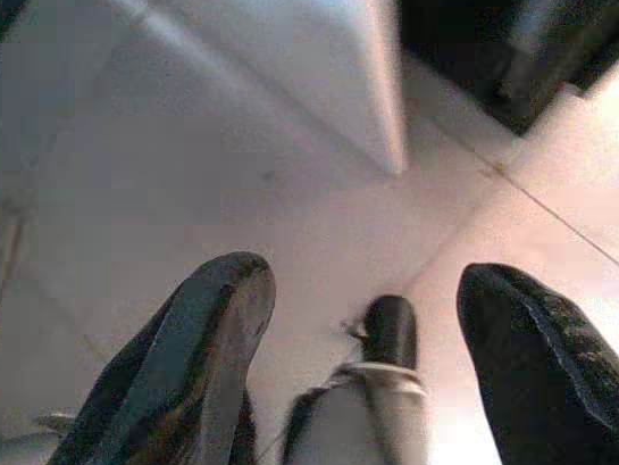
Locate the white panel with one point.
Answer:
[352,73]

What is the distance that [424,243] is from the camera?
0.59 metres

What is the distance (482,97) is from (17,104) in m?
0.79

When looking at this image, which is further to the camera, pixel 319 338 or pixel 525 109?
pixel 319 338

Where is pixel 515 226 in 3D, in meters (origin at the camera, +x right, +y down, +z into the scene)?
(0.257, -0.007, 0.562)

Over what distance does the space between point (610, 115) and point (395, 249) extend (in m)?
0.31

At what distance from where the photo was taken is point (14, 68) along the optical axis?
84.6 cm

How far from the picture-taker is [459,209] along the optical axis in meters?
0.58

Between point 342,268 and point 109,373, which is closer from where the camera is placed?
point 109,373

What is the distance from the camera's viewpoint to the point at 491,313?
8.8 cm

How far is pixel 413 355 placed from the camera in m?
0.57

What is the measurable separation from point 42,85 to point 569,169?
33.77 inches

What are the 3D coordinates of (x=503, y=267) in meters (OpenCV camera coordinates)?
(0.040, 0.007, 0.092)

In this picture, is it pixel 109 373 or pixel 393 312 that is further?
pixel 393 312

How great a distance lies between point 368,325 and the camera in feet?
1.95

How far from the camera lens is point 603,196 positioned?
540 mm

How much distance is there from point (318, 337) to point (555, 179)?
36.5 cm

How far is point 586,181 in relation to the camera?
0.55m
